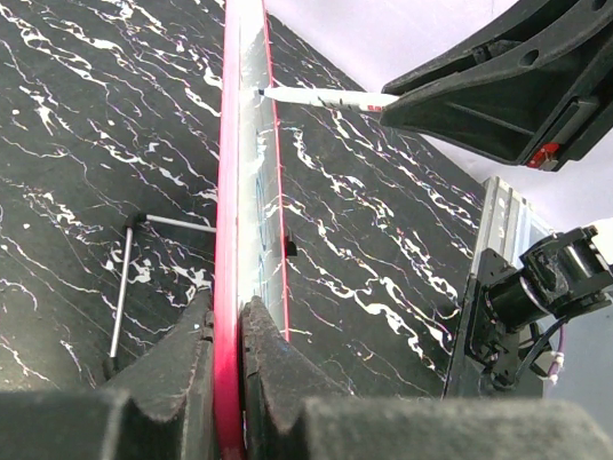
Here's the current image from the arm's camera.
Input: By how much should the gripper move forward to bring its tips level with the thin metal stand at (136, 217)? [centimetres] Number only.
Output: 22.5
Input: gripper pushed 9 centimeters where it points... still short of the white marker at (344, 100)? (yes/no)
Output: Yes.
Input: how far ahead along the gripper direction is the board at (251, 254)
[centimetres] Number only.
Output: 0.5
Input: The white marker at (344, 100) right of the gripper? (yes/no)
Output: Yes.
Input: teleop check: sideways distance from claw to the board at (251, 254)? [centimetres]
Output: right 0.6
Input: What lateral correction lines the TCP up with the thin metal stand at (136, 217)? [centimetres]
Output: left 8.9
